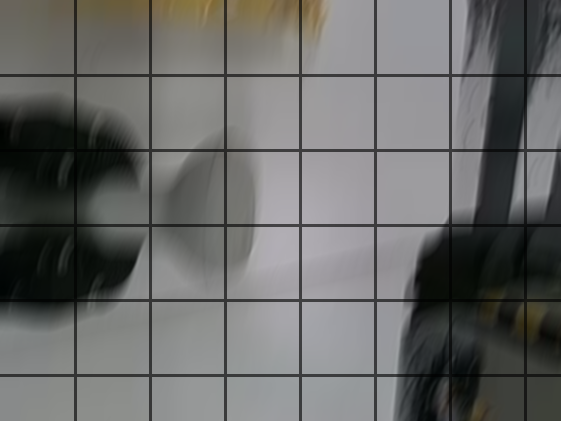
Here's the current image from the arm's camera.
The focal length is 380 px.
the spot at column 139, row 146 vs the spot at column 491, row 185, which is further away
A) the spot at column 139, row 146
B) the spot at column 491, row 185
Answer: B
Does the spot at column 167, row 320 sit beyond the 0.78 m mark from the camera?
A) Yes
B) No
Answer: B
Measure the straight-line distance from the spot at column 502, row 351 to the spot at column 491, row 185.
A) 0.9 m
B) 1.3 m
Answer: A
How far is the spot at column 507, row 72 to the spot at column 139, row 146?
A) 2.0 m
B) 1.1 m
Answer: A
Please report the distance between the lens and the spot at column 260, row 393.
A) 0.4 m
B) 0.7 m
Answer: A
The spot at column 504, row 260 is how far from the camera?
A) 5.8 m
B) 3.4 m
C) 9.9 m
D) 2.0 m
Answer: D
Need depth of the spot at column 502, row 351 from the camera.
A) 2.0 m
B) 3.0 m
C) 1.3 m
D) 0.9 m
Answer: A
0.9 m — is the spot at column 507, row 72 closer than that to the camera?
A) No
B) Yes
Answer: A
